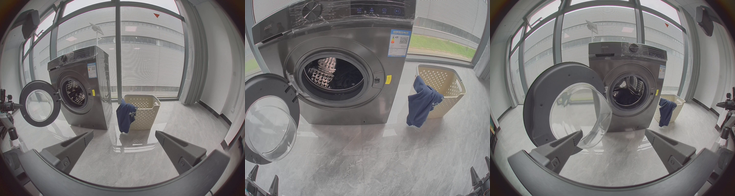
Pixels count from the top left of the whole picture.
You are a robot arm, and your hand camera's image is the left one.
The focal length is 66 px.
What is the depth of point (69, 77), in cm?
46.1
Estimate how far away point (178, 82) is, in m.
1.243
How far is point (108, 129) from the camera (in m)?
0.723
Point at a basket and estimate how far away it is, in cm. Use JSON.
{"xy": [146, 112], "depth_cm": 59.7}
